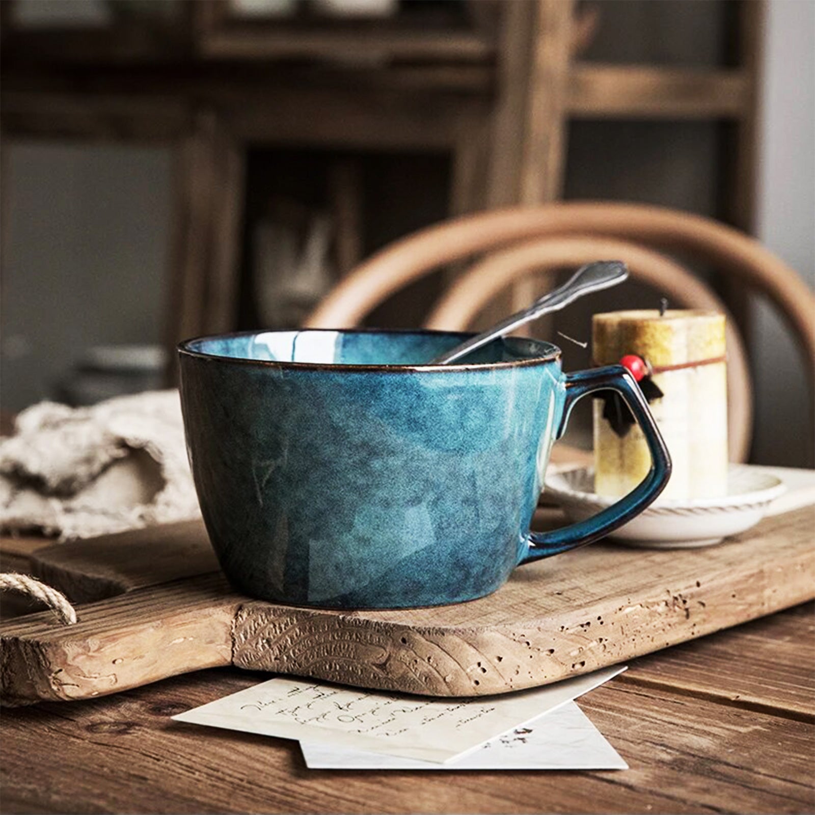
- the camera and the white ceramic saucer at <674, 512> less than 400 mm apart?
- nope
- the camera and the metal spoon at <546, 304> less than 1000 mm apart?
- yep
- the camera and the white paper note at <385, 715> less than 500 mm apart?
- nope
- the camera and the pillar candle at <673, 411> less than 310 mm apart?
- nope
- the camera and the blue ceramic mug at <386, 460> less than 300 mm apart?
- nope
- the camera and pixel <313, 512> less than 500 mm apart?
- nope
